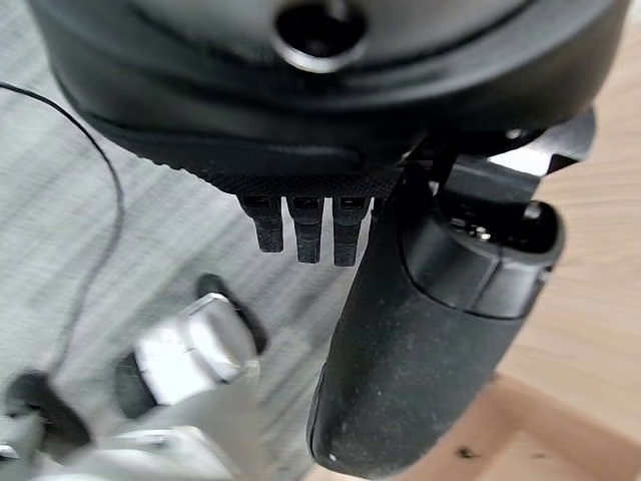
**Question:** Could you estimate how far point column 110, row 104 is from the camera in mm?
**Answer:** 50 millimeters or so.

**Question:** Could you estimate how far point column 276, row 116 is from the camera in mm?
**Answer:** 49 millimeters or so.

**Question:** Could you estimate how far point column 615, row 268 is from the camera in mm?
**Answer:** 242 millimeters or so.

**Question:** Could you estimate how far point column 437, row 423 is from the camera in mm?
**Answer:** 71 millimeters or so.

